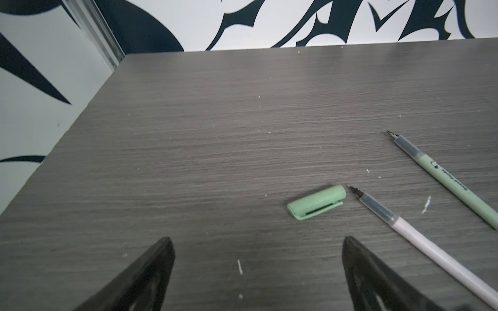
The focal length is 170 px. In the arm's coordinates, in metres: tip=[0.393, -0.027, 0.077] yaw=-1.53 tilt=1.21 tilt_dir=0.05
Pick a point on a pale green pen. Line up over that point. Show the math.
Pale green pen: at (448, 183)
Going straight down, the gripper lands at: (256, 272)
Error right in the image: about 0.196 m
Error up in the image: about 0.066 m
Image right, in the arm's axes = (cos(yaw), sin(yaw)) = (cos(-1.53), sin(-1.53)) = (0.041, -0.999)
Image up, in the arm's axes = (-sin(yaw), cos(yaw)) = (0.999, 0.041)
Move = error right * image right + error up * image up = 0.196 * (0.041, -0.999) + 0.066 * (0.999, 0.041) = (0.074, -0.193) m
Goal = tip + move = (0.393, -0.027) + (0.074, -0.193) = (0.467, -0.220) m
Length of the move = sqrt(0.074^2 + (-0.193)^2) = 0.207 m
Lined up before the move (within 0.02 m)? 0.207 >= 0.02, so no
